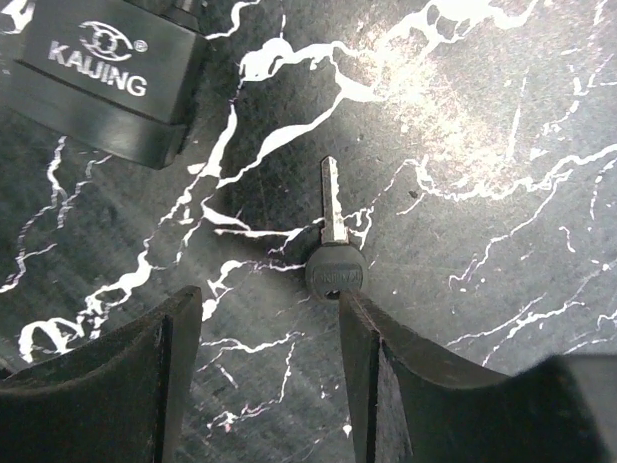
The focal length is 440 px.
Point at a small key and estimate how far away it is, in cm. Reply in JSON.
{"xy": [335, 269], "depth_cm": 18.8}
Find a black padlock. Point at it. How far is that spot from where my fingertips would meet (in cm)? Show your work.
Where the fingertips would meet: at (267, 296), depth ≈ 14.9 cm
Black padlock: at (105, 69), depth ≈ 13.7 cm
Forward = object depth − fingertip depth = 13.7 − 14.9 = -1.2 cm
Right of the fingertips ≈ -5.1 cm
Down from the fingertips ≈ -7.3 cm
Total distance = √(forward² + right² + down²) = √((-1.2)² + (-5.1)² + (-7.3)²) = 9.0 cm
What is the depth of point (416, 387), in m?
0.062
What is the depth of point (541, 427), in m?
0.038
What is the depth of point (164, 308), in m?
0.119
